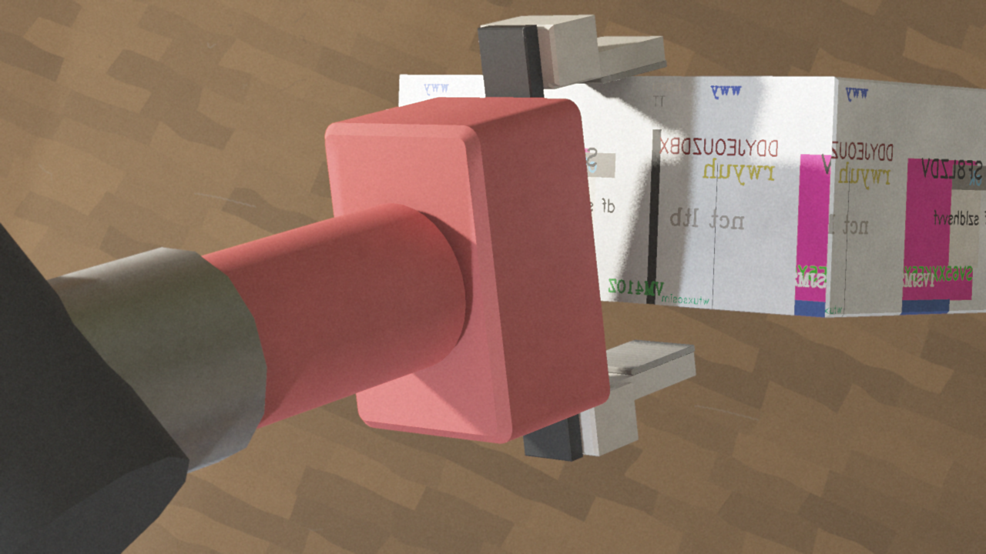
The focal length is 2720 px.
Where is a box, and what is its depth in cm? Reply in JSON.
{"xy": [779, 191], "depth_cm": 74.3}
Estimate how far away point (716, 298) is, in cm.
75.8
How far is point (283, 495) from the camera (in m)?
1.722
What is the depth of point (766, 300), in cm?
74.6
